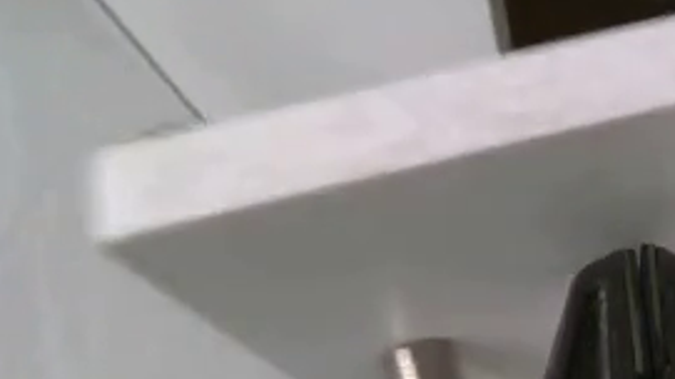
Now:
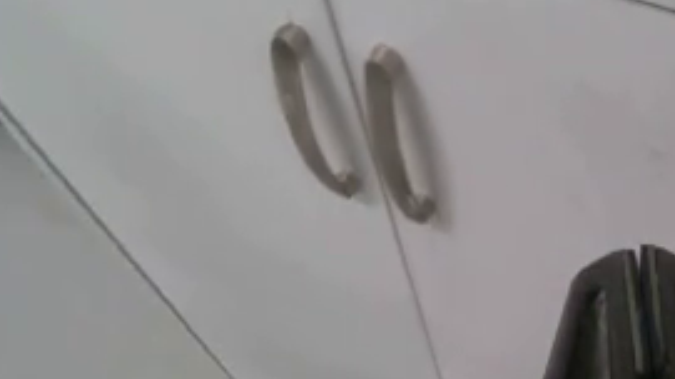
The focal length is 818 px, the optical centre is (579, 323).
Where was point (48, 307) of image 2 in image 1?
[90, 140]
